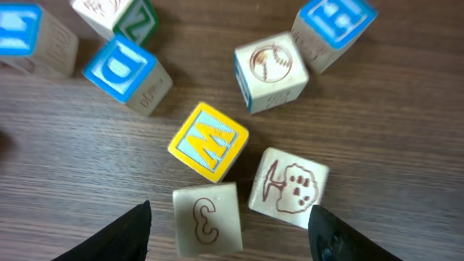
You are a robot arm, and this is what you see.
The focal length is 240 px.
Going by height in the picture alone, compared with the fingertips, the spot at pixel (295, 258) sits lower.
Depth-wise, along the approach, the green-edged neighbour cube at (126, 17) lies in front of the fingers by 0.079 m.
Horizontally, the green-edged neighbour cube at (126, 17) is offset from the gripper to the left.
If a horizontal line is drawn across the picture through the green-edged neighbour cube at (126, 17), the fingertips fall below it.
